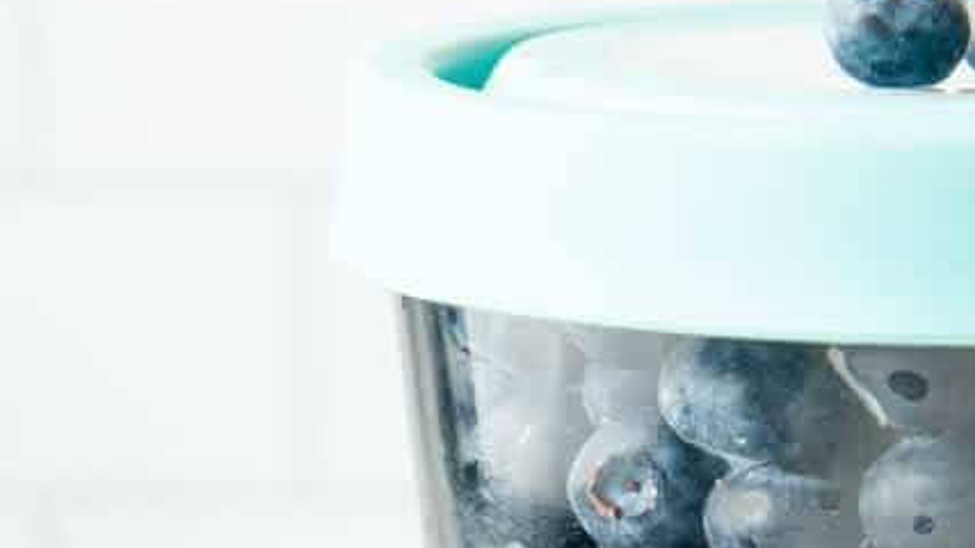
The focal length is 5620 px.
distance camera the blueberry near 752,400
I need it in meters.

0.488 meters

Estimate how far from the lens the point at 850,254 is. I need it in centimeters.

47.8 centimeters

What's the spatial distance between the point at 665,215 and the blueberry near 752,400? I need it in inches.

0.7 inches

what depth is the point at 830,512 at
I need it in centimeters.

48.9 centimeters

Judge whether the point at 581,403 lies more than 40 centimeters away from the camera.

yes

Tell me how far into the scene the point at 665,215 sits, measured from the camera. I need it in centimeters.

48.5 centimeters

